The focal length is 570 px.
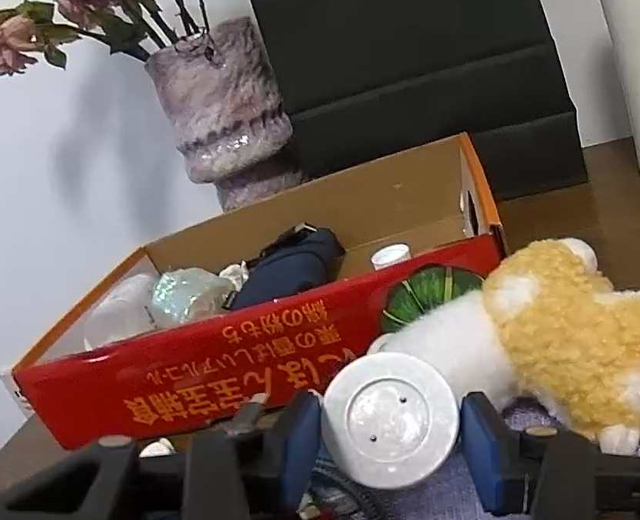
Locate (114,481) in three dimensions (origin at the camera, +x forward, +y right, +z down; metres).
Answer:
(0.078, -0.032, 0.033)

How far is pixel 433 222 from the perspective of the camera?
18.88 inches

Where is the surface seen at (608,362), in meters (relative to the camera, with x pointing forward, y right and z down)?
(0.176, 0.098, 0.035)

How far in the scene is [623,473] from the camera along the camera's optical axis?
8.0cm

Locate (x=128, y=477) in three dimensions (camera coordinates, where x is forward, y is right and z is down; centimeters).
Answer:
(8.1, -3.1, 3.3)

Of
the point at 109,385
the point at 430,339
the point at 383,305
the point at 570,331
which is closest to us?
the point at 570,331

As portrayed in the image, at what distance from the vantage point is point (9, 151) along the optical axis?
85.0 centimetres

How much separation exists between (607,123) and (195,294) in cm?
43.4

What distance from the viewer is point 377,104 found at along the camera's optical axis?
1.630ft

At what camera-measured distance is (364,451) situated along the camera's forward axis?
134 mm

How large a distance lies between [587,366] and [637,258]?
0.540 feet

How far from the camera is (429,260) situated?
0.259 m

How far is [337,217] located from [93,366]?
0.251 metres

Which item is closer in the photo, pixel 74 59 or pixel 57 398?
pixel 57 398

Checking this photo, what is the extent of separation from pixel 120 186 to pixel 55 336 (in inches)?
17.15

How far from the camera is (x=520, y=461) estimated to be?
92 millimetres

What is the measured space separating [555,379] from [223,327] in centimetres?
16.7

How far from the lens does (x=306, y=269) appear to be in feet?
1.336

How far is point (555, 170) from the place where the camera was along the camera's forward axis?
0.455 m

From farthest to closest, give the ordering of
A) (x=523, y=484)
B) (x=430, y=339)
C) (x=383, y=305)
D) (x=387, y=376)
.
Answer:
1. (x=383, y=305)
2. (x=430, y=339)
3. (x=387, y=376)
4. (x=523, y=484)

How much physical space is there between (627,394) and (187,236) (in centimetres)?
43.2

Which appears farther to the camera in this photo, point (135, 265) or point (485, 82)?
point (135, 265)

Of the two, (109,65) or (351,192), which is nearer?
(351,192)
